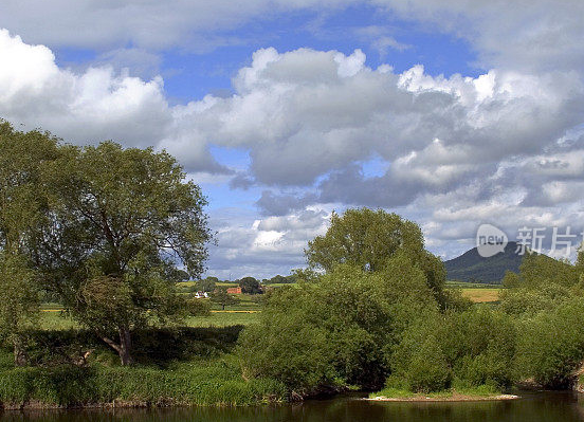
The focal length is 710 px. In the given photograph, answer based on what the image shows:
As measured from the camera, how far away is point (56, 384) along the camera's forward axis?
41.7 meters

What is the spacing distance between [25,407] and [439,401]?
2490 cm

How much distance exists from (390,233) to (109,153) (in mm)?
36644

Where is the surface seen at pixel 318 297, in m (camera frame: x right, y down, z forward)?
(1.83, 5.90, 48.06)

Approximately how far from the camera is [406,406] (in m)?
41.7

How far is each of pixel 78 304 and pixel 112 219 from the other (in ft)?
18.9

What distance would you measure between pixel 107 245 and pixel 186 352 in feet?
33.5

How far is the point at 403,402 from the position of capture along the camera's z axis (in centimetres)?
4337

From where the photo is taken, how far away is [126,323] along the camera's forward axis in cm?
4527

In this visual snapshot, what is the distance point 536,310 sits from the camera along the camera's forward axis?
224ft

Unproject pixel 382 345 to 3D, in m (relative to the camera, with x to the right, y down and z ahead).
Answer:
(6.22, 9.24, 48.51)

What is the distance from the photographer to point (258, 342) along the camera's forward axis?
44.2 meters

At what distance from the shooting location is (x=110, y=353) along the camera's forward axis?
48214 millimetres

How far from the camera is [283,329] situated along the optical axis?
43728mm

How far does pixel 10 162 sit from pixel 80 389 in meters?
15.1

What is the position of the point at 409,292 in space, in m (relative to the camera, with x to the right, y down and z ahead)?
(9.87, 6.83, 59.23)

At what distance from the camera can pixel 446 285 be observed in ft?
260

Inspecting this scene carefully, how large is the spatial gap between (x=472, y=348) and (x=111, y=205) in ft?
79.8
